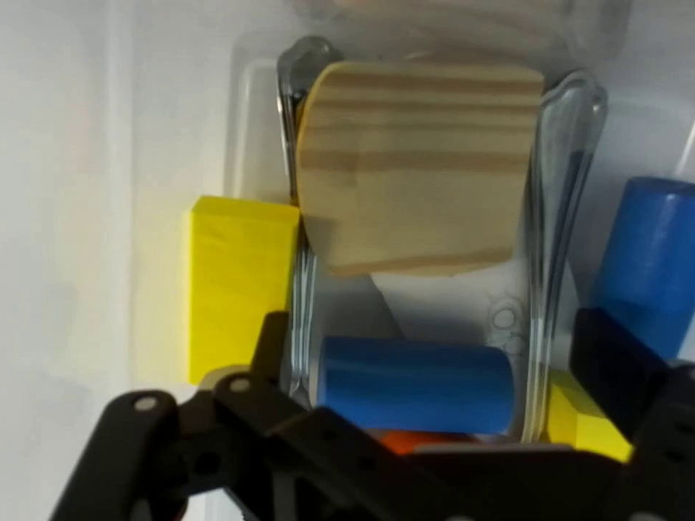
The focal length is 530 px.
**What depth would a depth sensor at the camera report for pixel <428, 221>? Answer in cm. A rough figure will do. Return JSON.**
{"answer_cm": 16}

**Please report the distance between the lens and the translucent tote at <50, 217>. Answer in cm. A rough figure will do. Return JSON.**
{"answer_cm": 17}

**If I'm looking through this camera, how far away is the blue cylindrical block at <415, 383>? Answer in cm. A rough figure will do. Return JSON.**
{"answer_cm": 17}

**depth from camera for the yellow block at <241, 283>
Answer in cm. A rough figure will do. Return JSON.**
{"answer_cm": 15}

